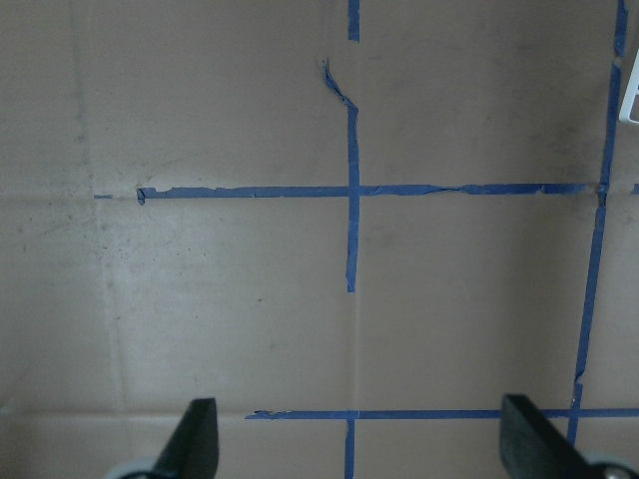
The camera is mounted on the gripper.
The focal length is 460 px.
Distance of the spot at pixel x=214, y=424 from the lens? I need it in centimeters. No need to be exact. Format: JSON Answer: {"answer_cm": 14}
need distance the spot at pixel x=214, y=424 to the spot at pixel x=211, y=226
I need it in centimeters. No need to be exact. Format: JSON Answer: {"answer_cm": 33}
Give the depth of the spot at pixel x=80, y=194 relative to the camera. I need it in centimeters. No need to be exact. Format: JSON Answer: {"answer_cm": 44}
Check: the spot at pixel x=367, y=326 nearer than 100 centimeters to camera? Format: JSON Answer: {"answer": true}
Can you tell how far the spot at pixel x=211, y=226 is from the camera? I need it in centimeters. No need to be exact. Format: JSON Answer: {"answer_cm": 45}
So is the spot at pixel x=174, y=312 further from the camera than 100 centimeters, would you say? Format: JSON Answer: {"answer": false}
